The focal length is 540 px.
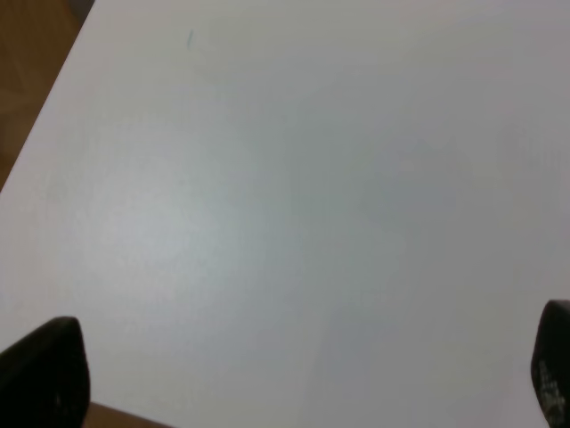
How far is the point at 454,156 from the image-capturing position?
0.348m

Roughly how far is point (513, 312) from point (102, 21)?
333 mm

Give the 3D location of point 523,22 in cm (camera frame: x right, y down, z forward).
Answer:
(16.6, -13.1, 38.0)

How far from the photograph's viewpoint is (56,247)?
335mm

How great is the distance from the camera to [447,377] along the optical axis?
304mm

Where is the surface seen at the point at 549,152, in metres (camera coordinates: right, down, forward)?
(0.168, -0.037, 0.347)

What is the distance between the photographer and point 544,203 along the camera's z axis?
336 mm

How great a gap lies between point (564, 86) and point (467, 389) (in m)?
0.209

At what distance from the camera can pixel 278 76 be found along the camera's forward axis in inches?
14.62

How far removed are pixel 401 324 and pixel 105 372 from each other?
0.171 metres

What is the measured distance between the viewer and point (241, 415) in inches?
11.81

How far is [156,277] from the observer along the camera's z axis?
327 millimetres

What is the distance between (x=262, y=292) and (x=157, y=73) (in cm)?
17.0

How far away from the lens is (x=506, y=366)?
30.5 centimetres

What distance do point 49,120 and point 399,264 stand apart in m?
0.247

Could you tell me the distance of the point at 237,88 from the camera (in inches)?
14.52

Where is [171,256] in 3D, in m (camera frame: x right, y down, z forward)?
(-0.069, 0.028, 0.331)

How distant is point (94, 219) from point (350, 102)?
182 mm
